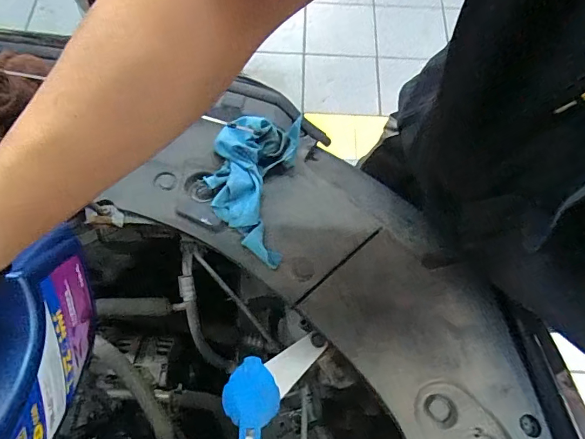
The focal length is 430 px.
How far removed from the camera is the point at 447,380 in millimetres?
430

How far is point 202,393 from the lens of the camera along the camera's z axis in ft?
2.17

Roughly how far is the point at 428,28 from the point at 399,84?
0.819 ft

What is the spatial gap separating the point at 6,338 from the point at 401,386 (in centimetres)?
35.4

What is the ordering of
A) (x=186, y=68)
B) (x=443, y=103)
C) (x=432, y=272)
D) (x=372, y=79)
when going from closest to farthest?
(x=186, y=68)
(x=443, y=103)
(x=432, y=272)
(x=372, y=79)

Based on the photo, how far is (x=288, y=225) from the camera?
1.606ft

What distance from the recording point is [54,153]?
257 mm

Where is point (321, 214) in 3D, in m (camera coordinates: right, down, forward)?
(0.033, -0.005, 0.507)

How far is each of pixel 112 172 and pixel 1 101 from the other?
0.911 ft

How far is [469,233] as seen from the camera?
459mm

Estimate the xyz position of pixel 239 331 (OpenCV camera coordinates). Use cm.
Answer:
(-8.8, 18.4, 70.6)

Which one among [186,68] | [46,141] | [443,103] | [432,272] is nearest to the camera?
[46,141]

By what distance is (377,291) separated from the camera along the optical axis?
0.46 m

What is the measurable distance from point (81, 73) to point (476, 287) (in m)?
0.42

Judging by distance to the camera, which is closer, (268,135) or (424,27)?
(268,135)

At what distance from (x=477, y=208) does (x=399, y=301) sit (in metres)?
0.12

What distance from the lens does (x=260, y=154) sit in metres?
0.51

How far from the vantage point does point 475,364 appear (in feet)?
1.44

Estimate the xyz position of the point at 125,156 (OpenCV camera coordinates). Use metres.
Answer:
(-0.116, -0.044, 0.290)

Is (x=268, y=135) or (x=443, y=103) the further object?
(x=268, y=135)

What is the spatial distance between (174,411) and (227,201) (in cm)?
36.1

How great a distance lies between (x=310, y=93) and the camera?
1770 millimetres

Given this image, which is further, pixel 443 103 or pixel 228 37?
pixel 443 103
